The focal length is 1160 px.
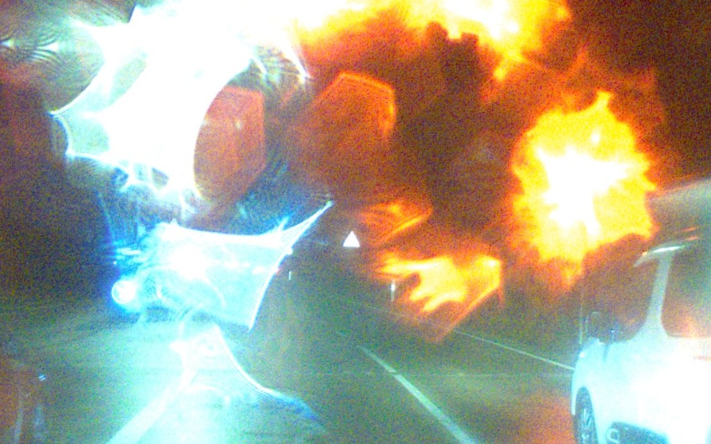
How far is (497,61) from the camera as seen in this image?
111 ft

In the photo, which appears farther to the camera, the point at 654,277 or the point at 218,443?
the point at 218,443

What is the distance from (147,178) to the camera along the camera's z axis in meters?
40.8

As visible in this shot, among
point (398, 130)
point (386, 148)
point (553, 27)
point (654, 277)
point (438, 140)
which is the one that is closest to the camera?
point (654, 277)

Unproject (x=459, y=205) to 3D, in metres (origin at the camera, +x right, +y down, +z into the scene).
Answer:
(4.88, -0.74, 54.60)

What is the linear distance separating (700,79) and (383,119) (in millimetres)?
45007

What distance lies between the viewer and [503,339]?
83.1ft

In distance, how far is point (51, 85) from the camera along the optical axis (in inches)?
1312

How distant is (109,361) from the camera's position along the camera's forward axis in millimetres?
32701

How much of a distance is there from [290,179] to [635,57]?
30.2 m

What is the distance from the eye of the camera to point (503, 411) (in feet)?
42.5

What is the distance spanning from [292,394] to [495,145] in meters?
32.6

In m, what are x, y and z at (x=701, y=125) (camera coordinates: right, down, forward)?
(7.99, -2.13, 27.03)

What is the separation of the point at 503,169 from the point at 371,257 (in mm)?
15347

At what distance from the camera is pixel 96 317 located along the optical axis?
3271cm

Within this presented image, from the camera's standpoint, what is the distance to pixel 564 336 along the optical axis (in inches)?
937

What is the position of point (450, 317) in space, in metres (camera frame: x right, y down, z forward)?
(2.77, 2.66, 33.98)

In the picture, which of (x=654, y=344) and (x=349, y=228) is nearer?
(x=654, y=344)

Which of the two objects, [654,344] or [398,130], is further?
[398,130]

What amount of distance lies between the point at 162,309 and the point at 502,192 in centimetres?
1775

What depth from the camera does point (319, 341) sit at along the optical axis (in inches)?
2341

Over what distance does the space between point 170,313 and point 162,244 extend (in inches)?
317

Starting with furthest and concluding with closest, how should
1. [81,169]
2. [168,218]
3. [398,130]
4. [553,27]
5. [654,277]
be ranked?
1. [398,130]
2. [168,218]
3. [81,169]
4. [553,27]
5. [654,277]
